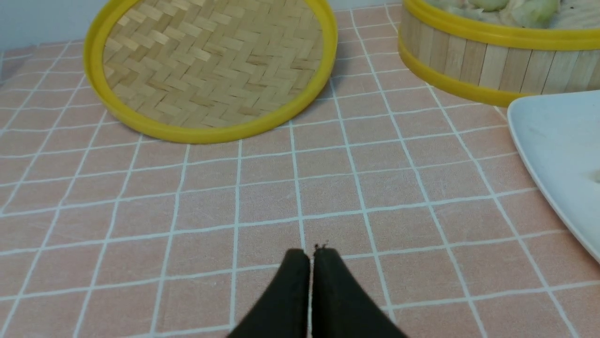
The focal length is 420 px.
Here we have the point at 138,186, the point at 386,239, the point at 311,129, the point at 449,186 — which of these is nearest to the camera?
the point at 386,239

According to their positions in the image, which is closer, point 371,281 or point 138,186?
point 371,281

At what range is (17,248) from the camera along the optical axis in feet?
1.028

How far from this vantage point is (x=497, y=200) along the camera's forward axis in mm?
311

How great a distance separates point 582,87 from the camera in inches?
14.45

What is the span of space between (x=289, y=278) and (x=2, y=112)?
49.1 centimetres

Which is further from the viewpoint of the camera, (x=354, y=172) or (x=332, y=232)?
(x=354, y=172)

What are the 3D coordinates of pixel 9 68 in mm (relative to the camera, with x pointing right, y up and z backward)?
(-370, 134, -537)

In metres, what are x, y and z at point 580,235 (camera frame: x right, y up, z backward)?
(0.168, -0.037, -0.257)

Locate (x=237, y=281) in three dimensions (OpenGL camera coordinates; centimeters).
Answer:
(-4.2, -7.0, -27.7)

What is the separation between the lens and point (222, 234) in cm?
30.7

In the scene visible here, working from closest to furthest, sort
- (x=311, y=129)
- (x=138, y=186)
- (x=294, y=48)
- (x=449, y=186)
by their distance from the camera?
(x=449, y=186)
(x=138, y=186)
(x=311, y=129)
(x=294, y=48)

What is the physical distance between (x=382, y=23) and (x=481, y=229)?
34.8cm

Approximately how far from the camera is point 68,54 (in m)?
0.553

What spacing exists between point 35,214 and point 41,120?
0.145 m

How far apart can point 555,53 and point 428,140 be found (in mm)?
122

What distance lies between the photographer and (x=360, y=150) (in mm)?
365

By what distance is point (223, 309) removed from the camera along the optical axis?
263 millimetres

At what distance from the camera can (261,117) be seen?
0.404 m

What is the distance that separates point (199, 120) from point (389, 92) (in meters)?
0.191

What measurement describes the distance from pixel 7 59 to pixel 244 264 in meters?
0.488

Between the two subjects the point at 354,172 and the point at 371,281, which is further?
the point at 354,172

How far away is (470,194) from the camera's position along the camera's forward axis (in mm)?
317
